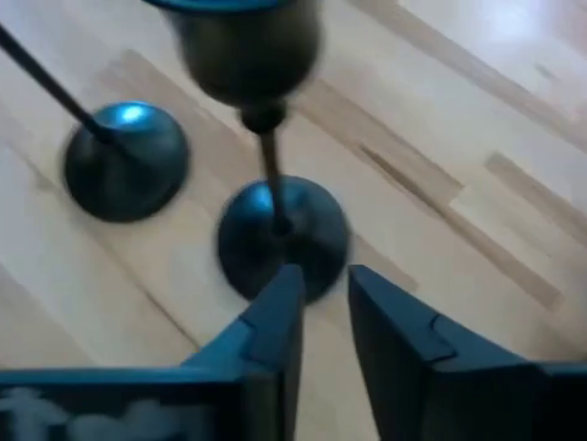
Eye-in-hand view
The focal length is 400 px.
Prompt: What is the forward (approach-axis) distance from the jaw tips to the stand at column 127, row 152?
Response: 10.8 cm

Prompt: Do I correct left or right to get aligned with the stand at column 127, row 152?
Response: Left

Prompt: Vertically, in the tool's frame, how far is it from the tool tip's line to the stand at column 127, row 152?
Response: Up: 1.6 cm

